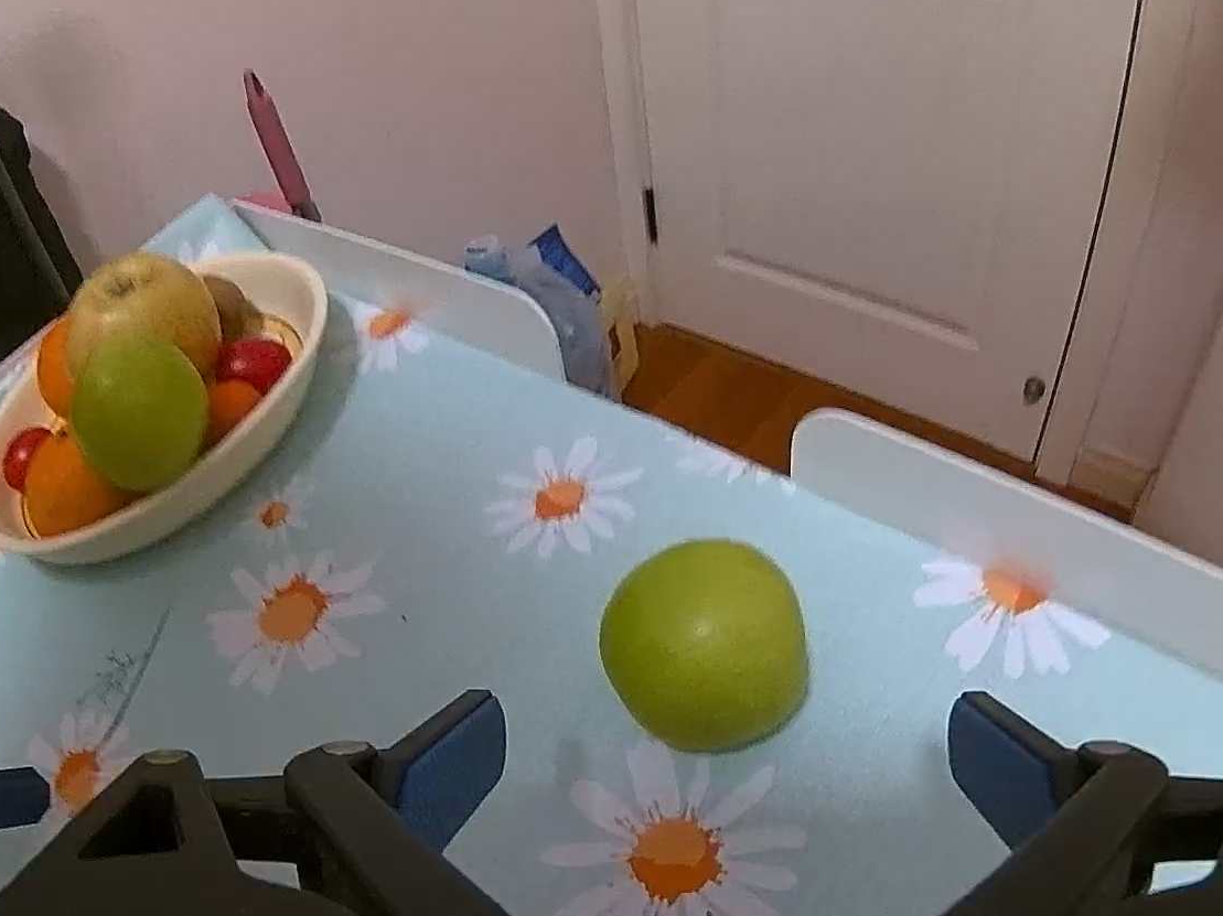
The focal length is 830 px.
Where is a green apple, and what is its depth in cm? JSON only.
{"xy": [704, 645], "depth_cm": 18.8}
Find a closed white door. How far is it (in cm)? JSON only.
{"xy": [878, 107], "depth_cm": 103.7}
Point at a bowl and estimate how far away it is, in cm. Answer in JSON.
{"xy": [149, 518], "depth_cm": 24.4}
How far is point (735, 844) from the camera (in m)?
0.198
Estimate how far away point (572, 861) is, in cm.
19.5
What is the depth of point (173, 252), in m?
0.368
